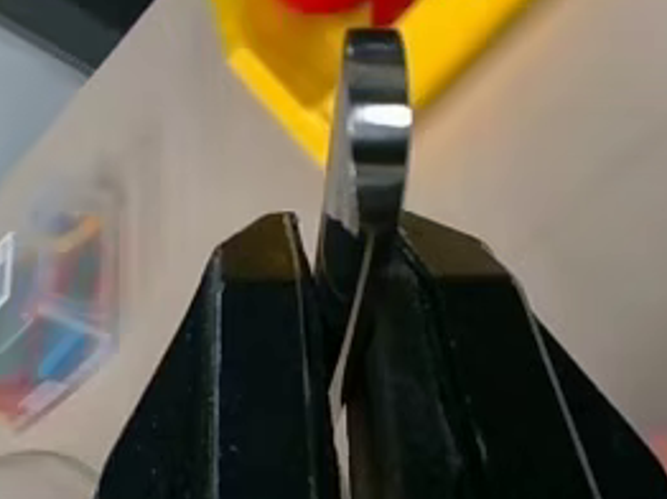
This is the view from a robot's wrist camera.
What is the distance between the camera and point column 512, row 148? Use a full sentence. Relative to the camera, point column 512, row 148 sits at a depth of 0.376 m.
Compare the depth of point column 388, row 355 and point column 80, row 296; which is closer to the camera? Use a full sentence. Between point column 388, row 355 and point column 80, row 296, the lens is nearest to point column 388, row 355.
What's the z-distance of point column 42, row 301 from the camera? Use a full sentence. The camera sees point column 42, row 301 at a depth of 0.501 m.
